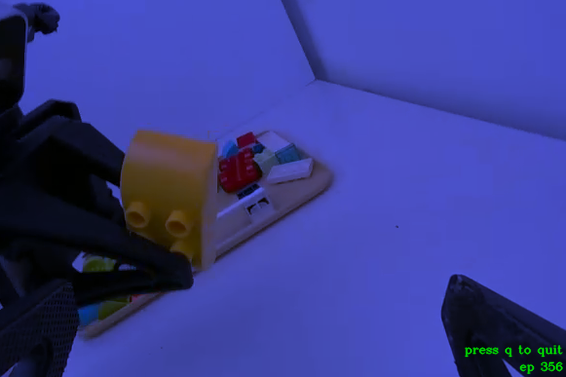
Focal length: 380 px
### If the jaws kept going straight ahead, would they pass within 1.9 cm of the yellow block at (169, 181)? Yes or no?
No.

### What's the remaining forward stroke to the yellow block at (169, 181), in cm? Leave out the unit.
4.9

